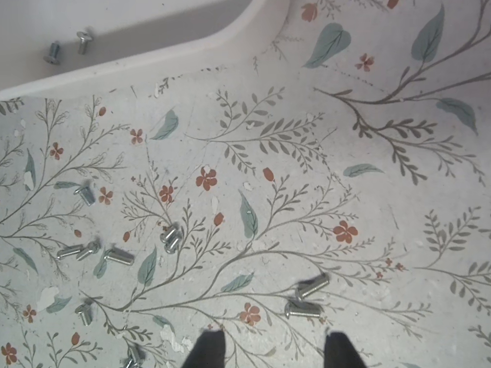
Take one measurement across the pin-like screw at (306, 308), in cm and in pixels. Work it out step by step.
Real size ≈ 2.5 cm
Opposite edges: (284, 308), (322, 309)
Size in the image = √((322 − 284)² + (309 − 308)²) = 38 px
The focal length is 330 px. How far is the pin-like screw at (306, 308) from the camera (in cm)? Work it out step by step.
Depth = focal length × real size ÷ size in the image = 330 × 2.5 ÷ 38 = 21.7 cm
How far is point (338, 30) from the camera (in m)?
0.21
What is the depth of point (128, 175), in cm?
26.6
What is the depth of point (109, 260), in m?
0.27
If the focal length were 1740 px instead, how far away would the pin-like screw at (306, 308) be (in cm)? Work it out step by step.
Depth = focal length × real size ÷ size in the image = 1740 × 2.5 ÷ 38 = 114.5 cm
